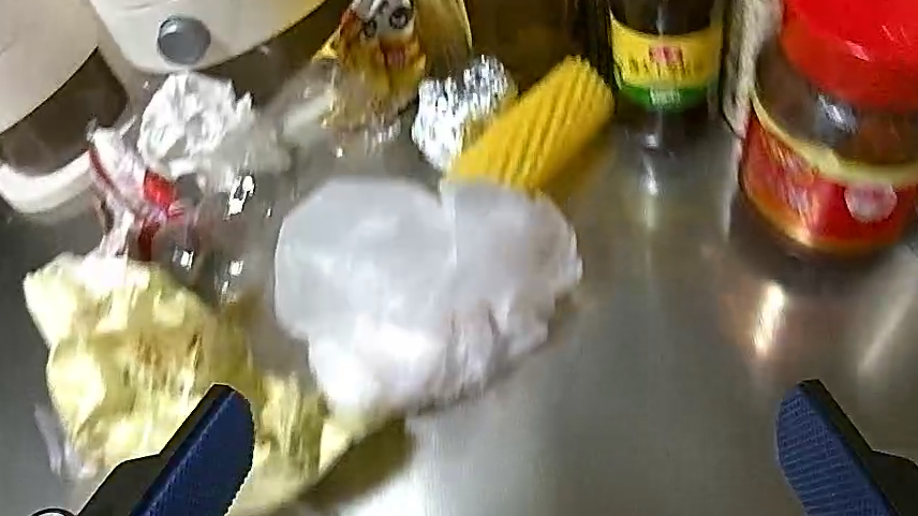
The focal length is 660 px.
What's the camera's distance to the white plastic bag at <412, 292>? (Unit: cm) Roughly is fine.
22 cm.
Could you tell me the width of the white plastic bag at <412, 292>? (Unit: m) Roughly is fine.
0.10 m, roughly.
